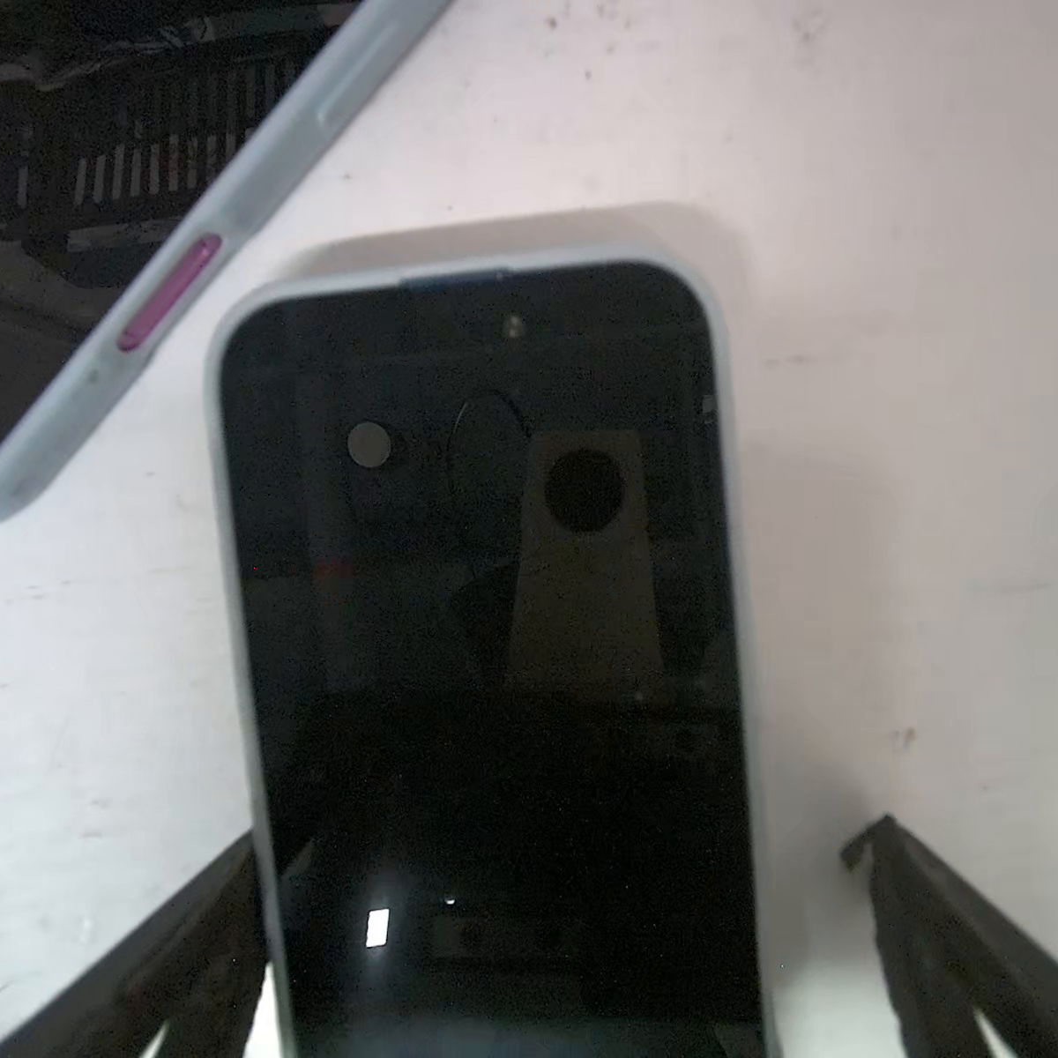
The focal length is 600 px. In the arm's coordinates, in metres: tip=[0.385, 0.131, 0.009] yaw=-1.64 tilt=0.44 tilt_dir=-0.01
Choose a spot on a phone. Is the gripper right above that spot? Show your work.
Phone: pixel (469, 428)
Where the gripper would land: (577, 861)
Offset right in the picture ≈ -0.015 m
Offset up in the picture ≈ 0.063 m
Picture right, in the arm's axes = (cos(yaw), sin(yaw)) = (cos(-1.64), sin(-1.64)) = (-0.069, -0.998)
Picture up, in the arm's axes = (-sin(yaw), cos(yaw)) = (0.998, -0.069)
Move = offset right × picture right + offset up × picture up = -0.015 × (-0.069, -0.998) + 0.063 × (0.998, -0.069) = (0.064, 0.011) m
Goal = tip + move = (0.385, 0.131) + (0.064, 0.011) = (0.449, 0.142) m
Length of the move = √(0.064² + 0.011²) = 0.065 m
Lined up (within 0.02 m)? 0.065 ≥ 0.02, so no
